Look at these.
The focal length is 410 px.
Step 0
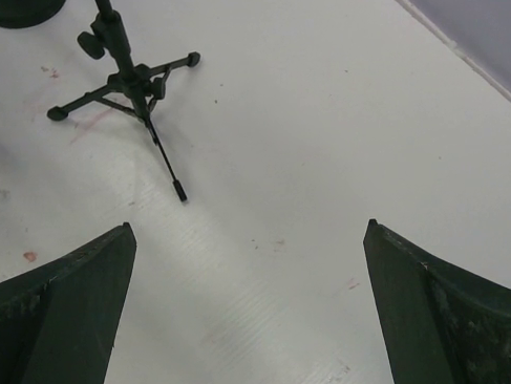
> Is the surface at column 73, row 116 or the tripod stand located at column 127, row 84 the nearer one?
tripod stand located at column 127, row 84
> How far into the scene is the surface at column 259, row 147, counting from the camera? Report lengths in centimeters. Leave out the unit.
46.1
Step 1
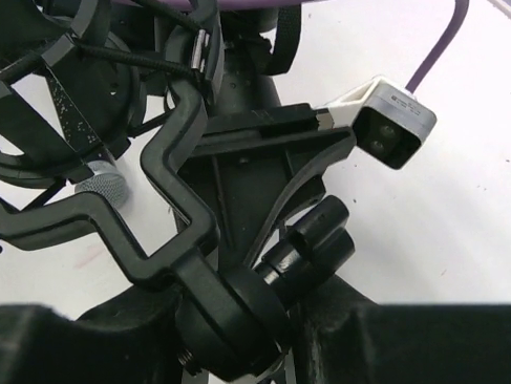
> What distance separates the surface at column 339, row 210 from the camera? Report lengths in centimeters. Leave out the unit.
9.7
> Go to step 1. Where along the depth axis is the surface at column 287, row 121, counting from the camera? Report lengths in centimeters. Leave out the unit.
22.3
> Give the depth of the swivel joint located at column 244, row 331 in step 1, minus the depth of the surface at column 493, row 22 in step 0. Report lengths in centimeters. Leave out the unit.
-40.2
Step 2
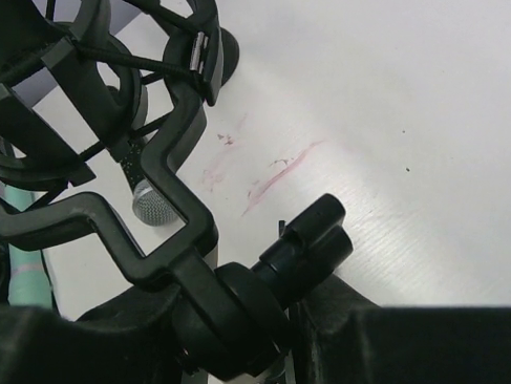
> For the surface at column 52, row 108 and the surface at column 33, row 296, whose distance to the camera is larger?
surface at column 52, row 108
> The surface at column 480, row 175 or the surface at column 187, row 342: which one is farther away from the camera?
surface at column 480, row 175
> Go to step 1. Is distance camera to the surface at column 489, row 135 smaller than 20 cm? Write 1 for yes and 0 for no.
0
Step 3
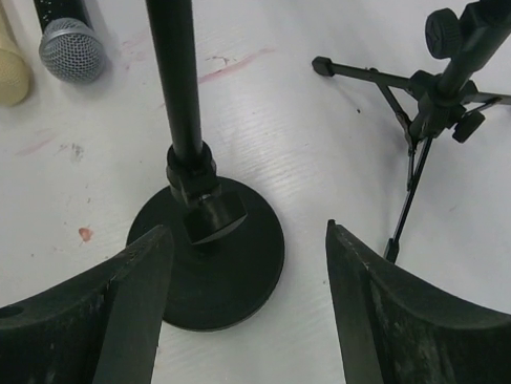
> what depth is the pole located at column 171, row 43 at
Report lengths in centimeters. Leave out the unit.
11.1
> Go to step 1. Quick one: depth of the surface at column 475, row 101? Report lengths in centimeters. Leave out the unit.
44.9
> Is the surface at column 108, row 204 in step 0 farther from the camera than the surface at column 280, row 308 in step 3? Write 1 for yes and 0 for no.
1
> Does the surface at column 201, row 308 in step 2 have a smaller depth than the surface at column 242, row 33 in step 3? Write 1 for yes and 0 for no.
1
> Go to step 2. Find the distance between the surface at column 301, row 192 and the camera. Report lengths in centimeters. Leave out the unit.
41.9
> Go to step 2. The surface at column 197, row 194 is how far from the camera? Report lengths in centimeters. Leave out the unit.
47.1
